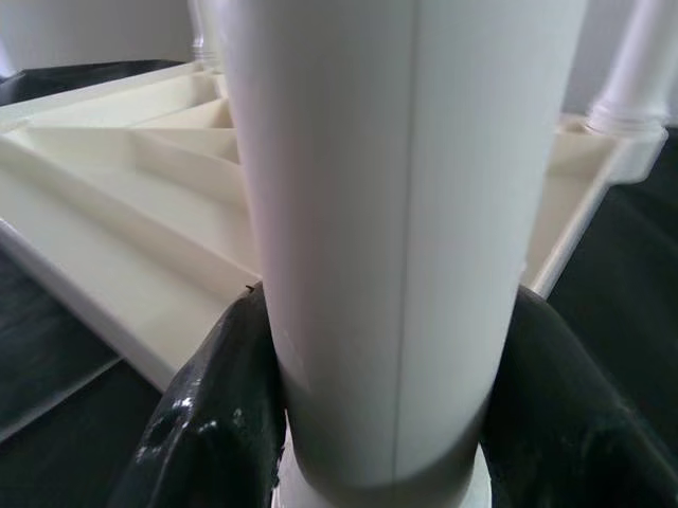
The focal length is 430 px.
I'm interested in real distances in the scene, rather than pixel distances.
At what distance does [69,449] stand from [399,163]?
0.171 metres

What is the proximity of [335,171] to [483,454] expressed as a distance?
53mm

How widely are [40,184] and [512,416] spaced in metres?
0.313

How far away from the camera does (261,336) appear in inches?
2.56

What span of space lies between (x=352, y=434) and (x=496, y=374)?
23mm

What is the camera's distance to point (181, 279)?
20.3 cm

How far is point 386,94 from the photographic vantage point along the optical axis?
0.157 feet

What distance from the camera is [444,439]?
6.2 centimetres

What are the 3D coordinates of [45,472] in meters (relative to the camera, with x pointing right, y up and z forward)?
(-0.100, -0.079, 0.149)

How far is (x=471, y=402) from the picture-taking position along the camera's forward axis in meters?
0.061

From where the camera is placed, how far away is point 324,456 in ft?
0.217

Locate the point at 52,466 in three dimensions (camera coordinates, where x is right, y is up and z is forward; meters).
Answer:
(-0.098, -0.078, 0.151)

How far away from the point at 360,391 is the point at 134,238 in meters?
0.206

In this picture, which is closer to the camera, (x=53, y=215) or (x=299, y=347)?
(x=299, y=347)

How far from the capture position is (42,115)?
0.365m

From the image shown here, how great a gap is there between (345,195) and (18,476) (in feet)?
0.554

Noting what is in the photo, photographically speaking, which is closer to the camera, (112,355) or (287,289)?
(287,289)

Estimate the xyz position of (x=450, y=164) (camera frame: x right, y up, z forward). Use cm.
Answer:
(1.3, 0.9, 5.0)

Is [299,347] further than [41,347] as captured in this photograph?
No

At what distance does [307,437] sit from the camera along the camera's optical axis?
0.067 meters

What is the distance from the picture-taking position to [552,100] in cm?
5.3
